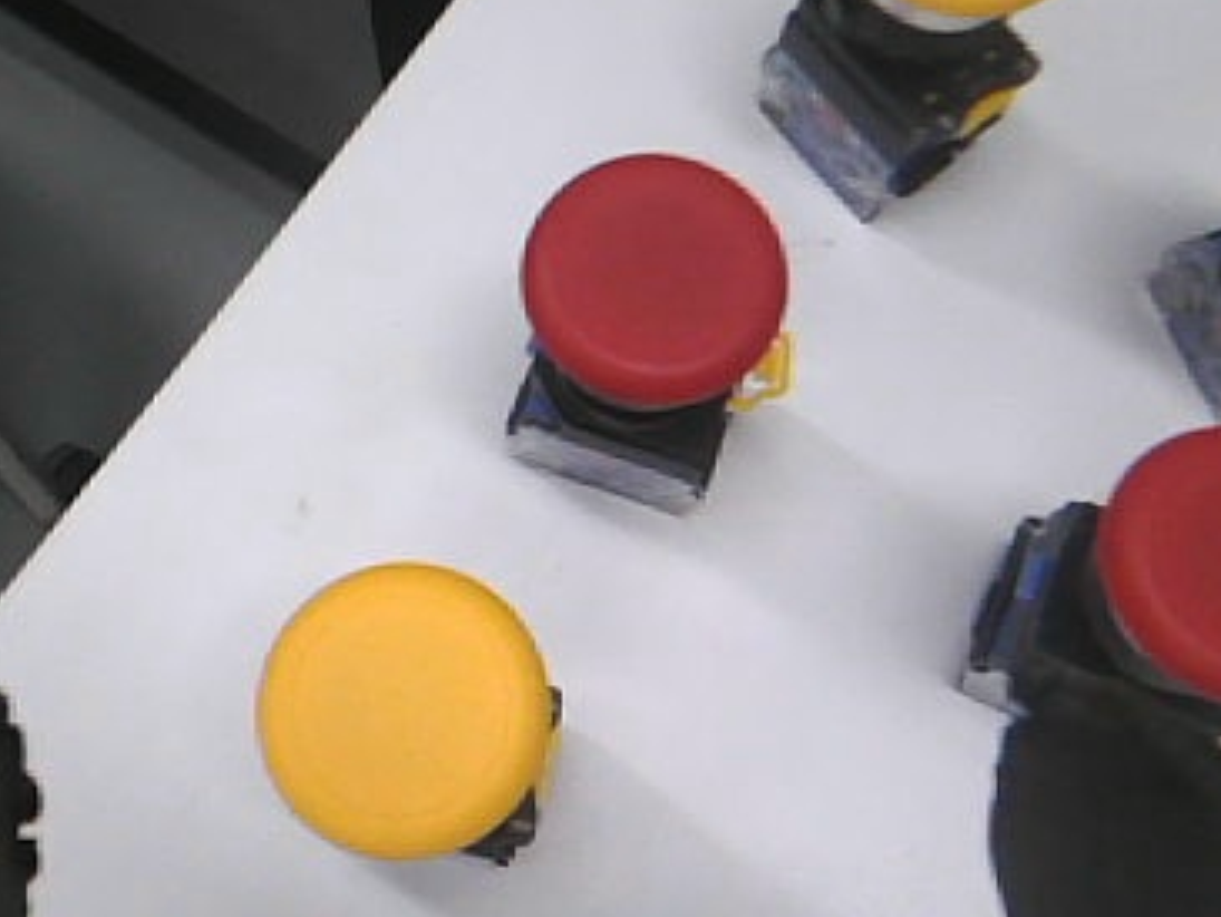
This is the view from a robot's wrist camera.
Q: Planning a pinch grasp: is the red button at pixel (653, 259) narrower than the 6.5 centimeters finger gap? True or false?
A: true
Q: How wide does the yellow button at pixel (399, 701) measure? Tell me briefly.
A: The yellow button at pixel (399, 701): about 3.8 centimeters.
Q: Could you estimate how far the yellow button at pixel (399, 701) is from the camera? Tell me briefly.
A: 21.1 centimeters.
